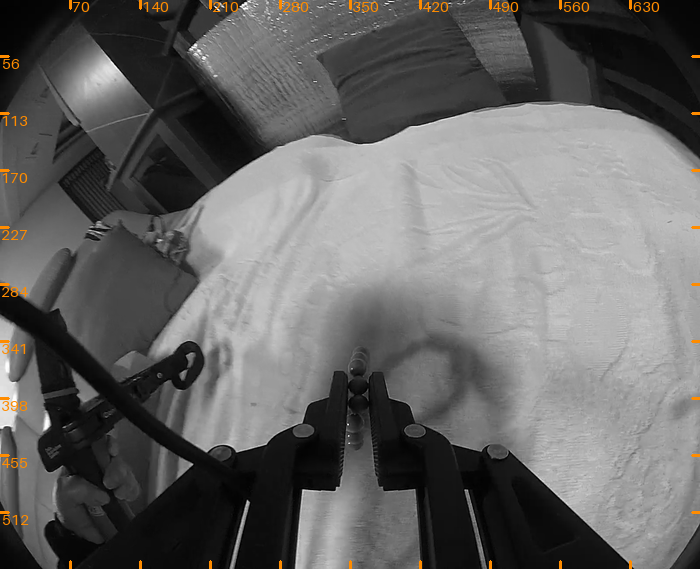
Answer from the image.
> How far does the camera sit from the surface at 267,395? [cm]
Estimated at 21.5 centimeters.
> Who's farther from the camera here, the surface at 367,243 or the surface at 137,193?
The surface at 137,193, I'd say.
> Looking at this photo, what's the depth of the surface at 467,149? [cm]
About 28.1 centimeters.
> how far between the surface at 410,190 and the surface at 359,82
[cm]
About 48.8 centimeters apart.
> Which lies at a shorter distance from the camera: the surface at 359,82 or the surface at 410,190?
The surface at 410,190, it seems.
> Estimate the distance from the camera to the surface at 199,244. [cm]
Looks like 54.7 centimeters.
